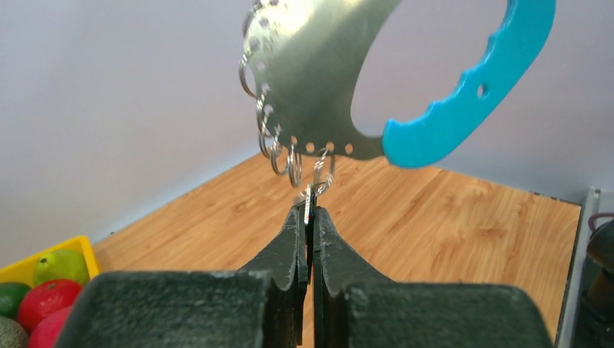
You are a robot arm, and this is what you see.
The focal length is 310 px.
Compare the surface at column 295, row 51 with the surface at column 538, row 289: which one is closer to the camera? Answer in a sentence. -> I'd say the surface at column 295, row 51.
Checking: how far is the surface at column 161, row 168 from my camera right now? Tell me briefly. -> Approximately 69.4 centimetres.
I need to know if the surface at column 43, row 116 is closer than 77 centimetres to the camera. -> Yep.
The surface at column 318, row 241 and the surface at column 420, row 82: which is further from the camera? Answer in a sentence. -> The surface at column 420, row 82 is the farther one.
